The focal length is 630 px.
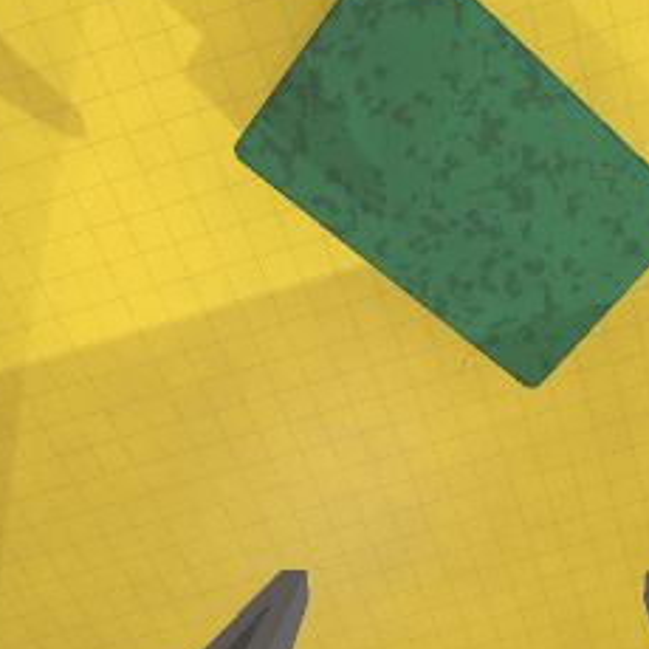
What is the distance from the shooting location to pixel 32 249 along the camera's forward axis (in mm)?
206

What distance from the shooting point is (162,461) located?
0.718ft

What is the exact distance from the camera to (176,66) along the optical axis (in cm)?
18.3

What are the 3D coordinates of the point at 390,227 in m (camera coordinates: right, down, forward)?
(0.018, -0.024, 0.158)

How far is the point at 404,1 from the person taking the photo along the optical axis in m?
0.14

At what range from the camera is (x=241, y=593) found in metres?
0.23

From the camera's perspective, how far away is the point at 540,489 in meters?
0.20

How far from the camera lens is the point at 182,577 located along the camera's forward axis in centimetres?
23.1

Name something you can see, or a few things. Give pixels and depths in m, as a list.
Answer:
- sponge (461, 165): 0.150 m

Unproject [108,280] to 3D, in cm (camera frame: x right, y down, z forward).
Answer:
(-5.9, -1.2, 20.4)

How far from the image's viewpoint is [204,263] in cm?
19.7
